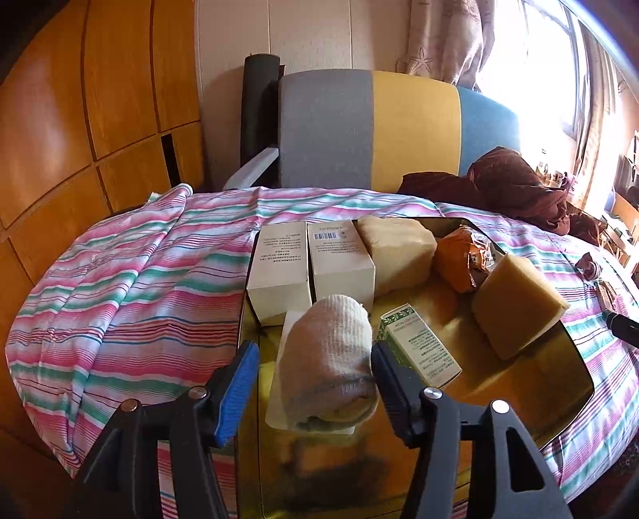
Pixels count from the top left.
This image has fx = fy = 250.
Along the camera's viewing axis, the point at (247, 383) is 3.7 in out.
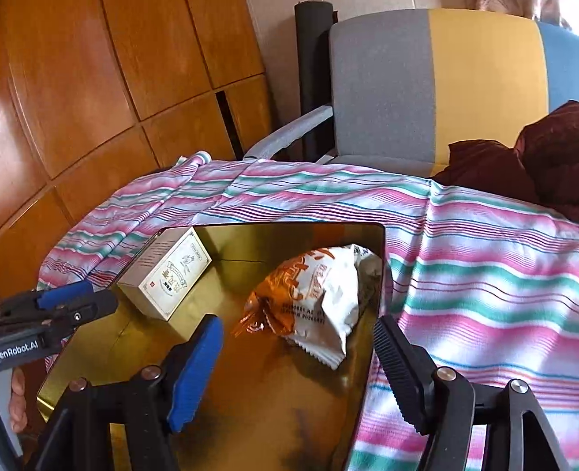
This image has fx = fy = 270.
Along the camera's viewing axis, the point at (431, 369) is 2.9 in out.
